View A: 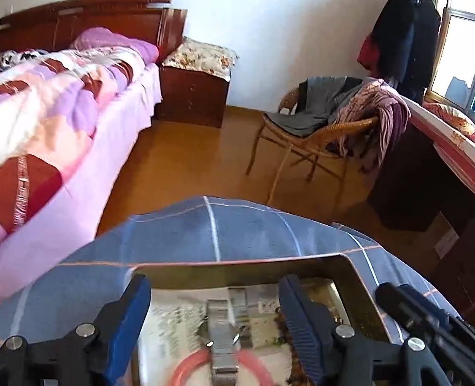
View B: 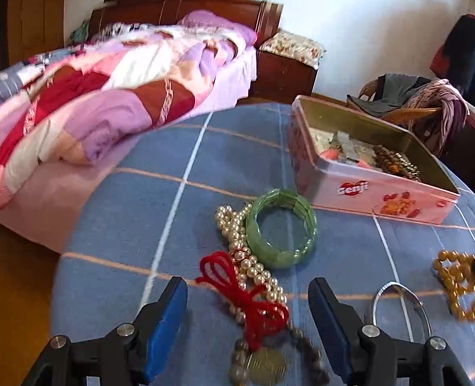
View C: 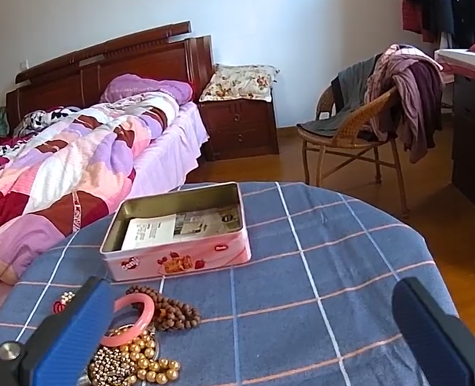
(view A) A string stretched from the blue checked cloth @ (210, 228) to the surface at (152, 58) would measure 1746 mm.
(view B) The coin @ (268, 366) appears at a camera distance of 105 mm.
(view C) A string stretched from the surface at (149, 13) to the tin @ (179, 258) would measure 2565 mm.
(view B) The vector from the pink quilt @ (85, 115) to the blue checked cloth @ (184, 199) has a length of 392 mm.
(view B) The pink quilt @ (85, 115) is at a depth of 415 mm.
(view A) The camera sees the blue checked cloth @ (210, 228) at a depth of 267 mm.
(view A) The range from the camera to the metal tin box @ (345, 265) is 225 mm.
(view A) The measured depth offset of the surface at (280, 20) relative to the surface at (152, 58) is 303 mm.
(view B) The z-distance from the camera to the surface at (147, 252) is 146 mm.
